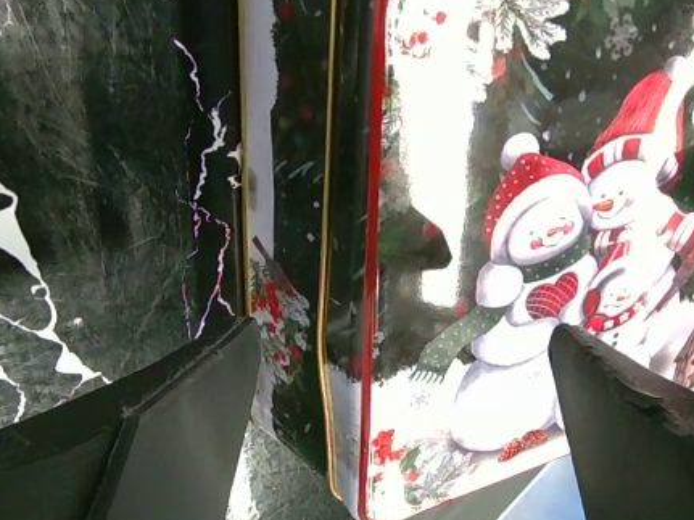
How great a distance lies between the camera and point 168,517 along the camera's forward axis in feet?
0.326

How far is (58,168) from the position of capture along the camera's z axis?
5.95 inches

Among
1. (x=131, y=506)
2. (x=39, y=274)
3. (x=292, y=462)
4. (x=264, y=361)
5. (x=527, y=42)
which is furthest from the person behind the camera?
(x=292, y=462)

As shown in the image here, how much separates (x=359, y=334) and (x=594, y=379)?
5.8 centimetres

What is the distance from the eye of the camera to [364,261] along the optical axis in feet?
0.471

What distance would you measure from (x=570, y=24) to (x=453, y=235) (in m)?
0.055

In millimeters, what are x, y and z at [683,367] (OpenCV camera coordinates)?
(127, 41, 225)

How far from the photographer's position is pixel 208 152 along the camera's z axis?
17.8 centimetres

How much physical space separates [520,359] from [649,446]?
0.095m

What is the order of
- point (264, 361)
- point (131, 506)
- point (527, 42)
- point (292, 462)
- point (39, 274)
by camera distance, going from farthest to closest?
point (292, 462), point (264, 361), point (39, 274), point (527, 42), point (131, 506)

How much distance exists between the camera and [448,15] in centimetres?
12.4

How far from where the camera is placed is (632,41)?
0.482 ft

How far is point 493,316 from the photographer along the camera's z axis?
16.8 centimetres

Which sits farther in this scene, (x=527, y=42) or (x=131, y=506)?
(x=527, y=42)

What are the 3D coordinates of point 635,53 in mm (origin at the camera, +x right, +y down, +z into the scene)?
(72, -52, 149)

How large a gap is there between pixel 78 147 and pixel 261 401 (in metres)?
0.096

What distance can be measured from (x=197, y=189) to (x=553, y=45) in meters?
0.102

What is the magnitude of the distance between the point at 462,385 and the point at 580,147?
0.238ft

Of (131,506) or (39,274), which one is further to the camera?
(39,274)

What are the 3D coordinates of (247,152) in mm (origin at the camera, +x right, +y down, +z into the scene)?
(-27, -30, 176)

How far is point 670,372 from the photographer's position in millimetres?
222

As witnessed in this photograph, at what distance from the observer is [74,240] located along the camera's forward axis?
0.160 m

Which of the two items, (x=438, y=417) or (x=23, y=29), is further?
(x=438, y=417)
